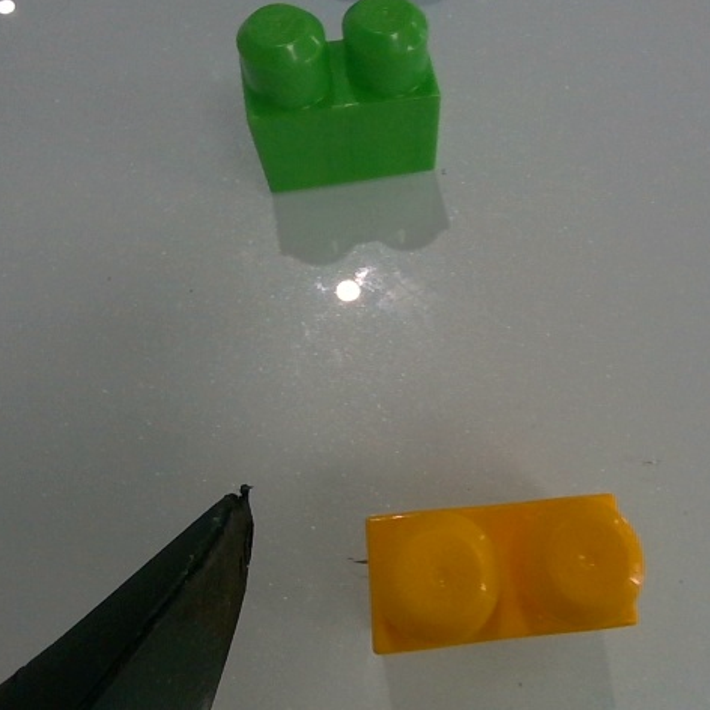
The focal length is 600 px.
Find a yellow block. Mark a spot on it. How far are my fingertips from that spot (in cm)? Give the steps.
Where the fingertips would meet: pixel (478, 484), depth ≈ 10.2 cm
Yellow block: pixel (504, 572), depth ≈ 13.4 cm
Ahead = object depth − fingertip depth = 13.4 − 10.2 = 3.2 cm
Right of the fingertips ≈ 0.9 cm
Down from the fingertips ≈ 2.7 cm
Distance = √(ahead² + right² + down²) = √(3.2² + 0.9² + 2.7²) = 4.3 cm
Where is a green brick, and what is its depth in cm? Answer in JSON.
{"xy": [340, 94], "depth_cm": 19.4}
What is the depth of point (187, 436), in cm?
19.2
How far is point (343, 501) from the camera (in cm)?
18.6
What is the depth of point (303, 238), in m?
0.221
